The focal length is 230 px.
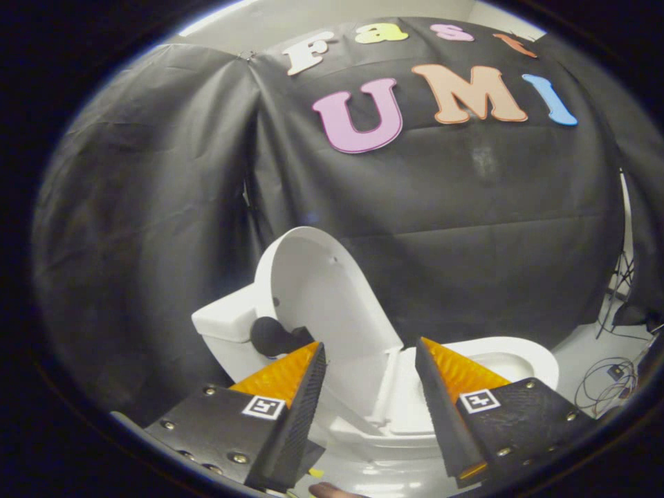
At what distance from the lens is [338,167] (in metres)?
0.73

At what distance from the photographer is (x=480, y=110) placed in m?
0.47

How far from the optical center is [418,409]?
0.31m

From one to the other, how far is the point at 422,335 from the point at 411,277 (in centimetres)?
26.7

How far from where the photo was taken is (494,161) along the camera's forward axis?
1.694 ft

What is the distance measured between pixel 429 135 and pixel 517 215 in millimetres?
403

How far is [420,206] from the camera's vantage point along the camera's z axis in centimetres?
65.3

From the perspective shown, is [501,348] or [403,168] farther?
[403,168]

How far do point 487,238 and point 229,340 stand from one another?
710 mm

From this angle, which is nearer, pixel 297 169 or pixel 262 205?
pixel 262 205

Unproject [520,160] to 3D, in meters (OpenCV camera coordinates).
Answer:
(0.567, -0.334, 0.472)

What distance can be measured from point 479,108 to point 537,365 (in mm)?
833

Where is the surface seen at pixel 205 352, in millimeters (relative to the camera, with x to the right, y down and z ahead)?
(-354, 305, 480)

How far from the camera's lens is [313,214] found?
78.9 cm

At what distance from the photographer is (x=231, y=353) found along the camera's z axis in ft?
0.81

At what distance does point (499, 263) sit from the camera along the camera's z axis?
57.0cm

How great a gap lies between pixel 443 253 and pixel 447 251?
0.057ft

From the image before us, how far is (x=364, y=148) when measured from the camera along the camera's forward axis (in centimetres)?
68.1

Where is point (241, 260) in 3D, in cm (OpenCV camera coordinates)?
(-27.5, 3.6, 64.4)

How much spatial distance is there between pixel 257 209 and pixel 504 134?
85.3 cm
